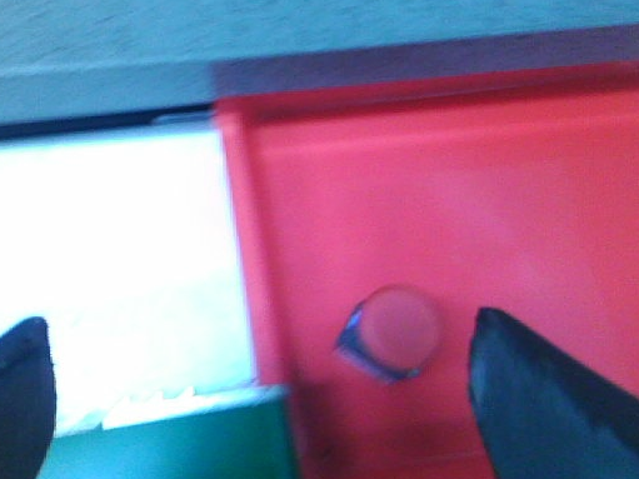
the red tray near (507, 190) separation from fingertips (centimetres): 31
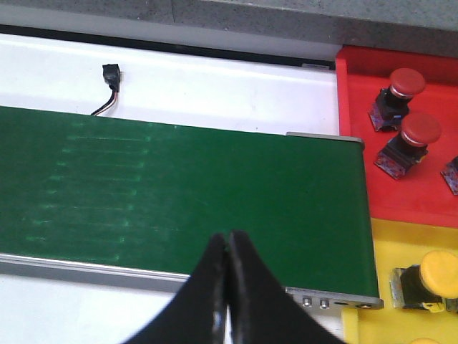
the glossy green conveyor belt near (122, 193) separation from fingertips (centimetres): 22
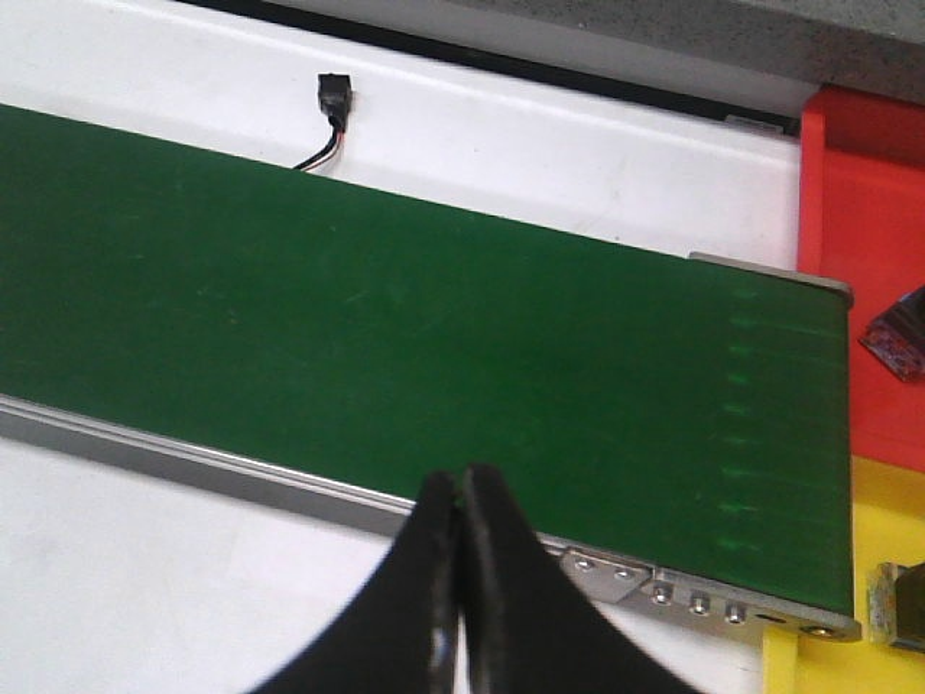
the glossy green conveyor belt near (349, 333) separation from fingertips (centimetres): 21
